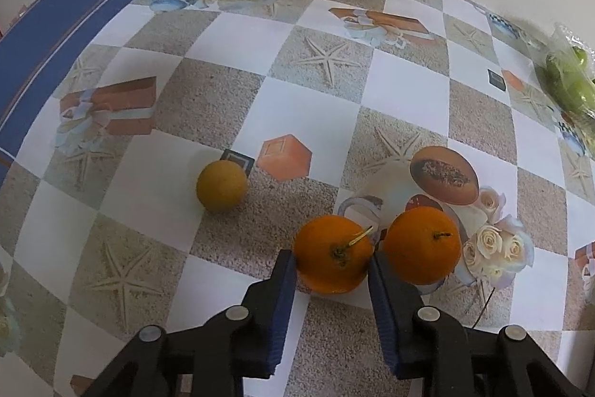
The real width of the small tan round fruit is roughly twenty-seven millimetres.
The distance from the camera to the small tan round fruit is one hundred thirty-four millimetres.
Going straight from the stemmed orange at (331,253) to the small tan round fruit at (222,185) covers sixty-one millimetres.
